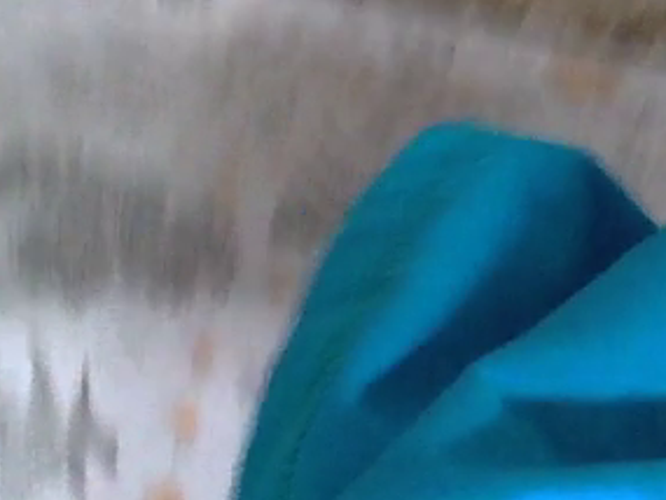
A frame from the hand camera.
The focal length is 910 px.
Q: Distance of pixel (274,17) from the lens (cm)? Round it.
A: 58 centimeters
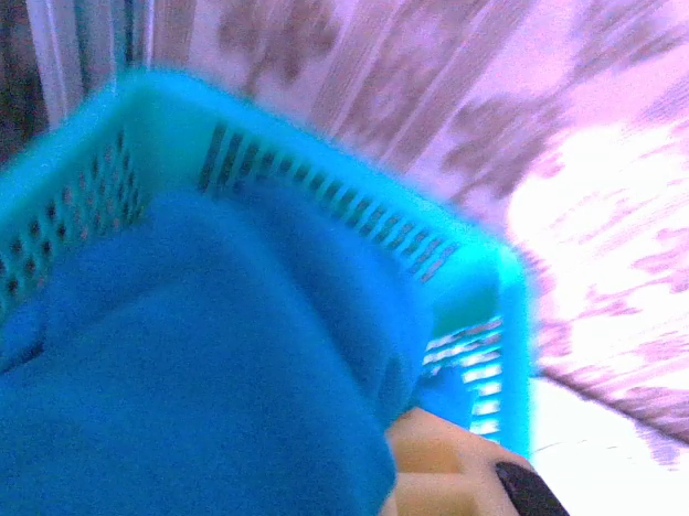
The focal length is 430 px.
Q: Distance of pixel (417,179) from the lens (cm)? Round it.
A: 26 centimeters
